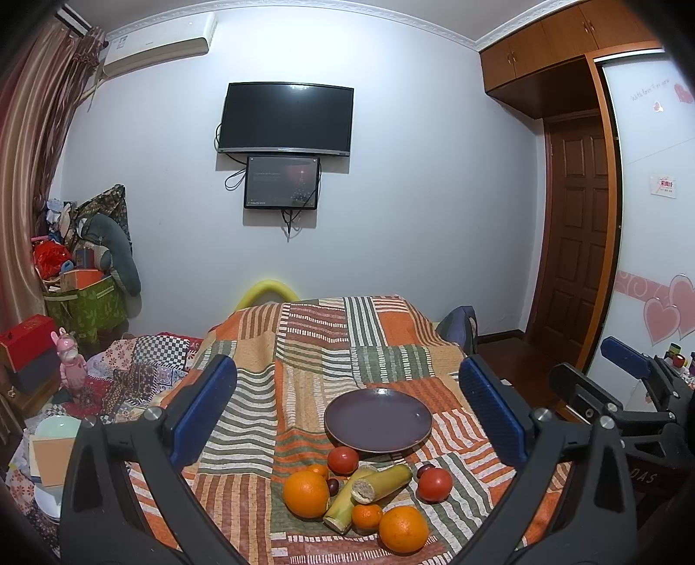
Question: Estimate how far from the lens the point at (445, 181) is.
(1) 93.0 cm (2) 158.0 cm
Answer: 2

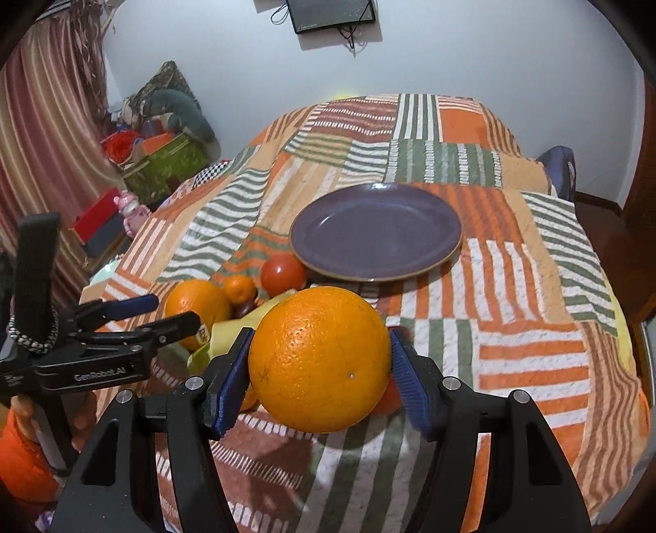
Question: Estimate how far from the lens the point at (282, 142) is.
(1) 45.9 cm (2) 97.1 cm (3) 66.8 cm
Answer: 1

